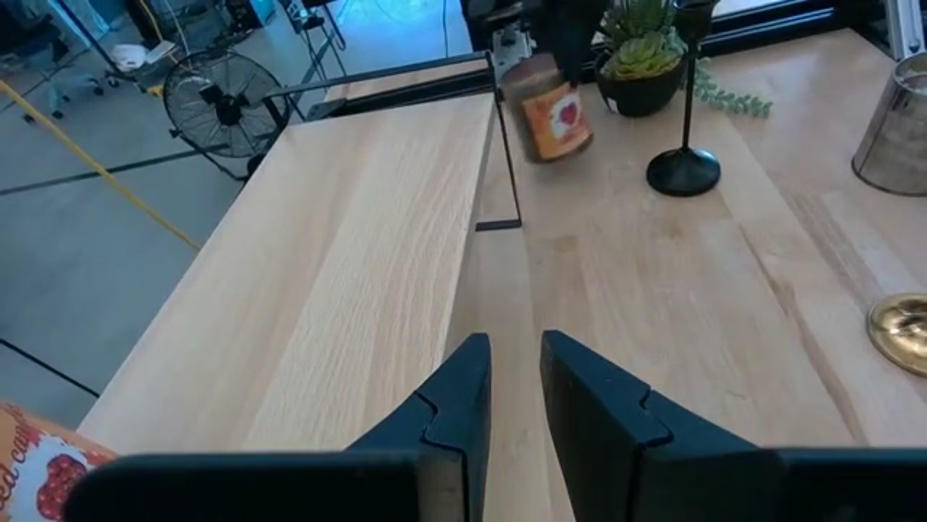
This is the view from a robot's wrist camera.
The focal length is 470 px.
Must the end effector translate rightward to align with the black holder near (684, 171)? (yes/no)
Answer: yes
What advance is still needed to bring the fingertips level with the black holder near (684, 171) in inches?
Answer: 14.5 in
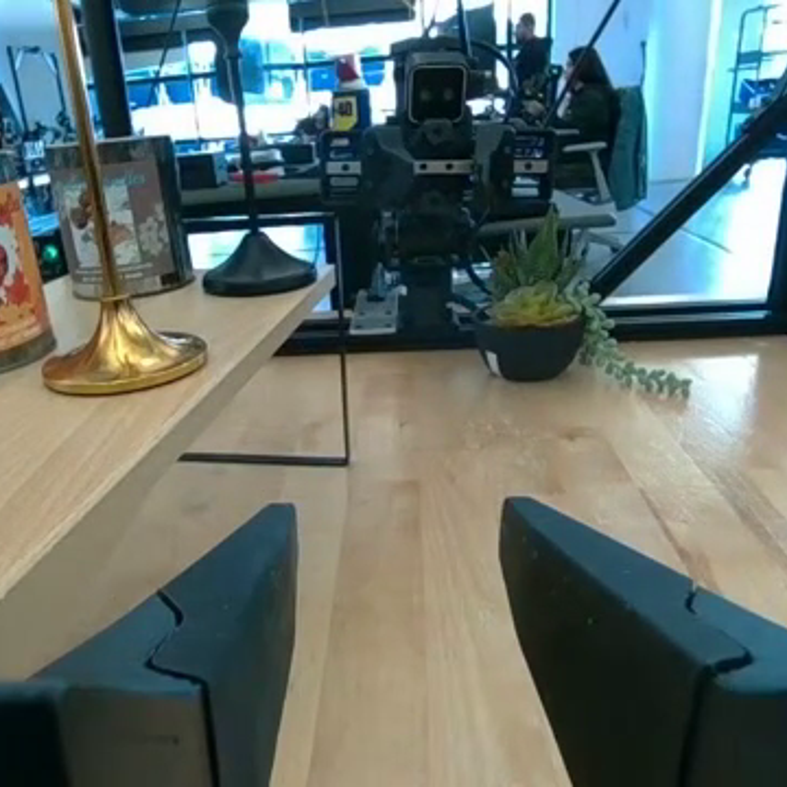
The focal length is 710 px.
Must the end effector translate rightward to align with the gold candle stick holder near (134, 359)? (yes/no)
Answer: no
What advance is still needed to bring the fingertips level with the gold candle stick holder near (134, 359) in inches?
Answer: 6.5 in
